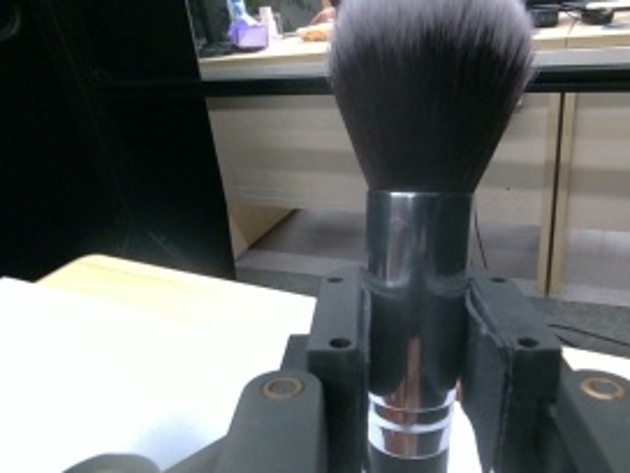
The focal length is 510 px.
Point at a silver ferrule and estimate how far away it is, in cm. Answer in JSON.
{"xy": [418, 221], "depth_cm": 7.2}
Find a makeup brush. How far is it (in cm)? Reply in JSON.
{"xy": [431, 56], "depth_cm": 6.5}
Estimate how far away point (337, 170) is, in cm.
160.0
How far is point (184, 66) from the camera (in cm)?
123.7
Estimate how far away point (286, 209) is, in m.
2.179
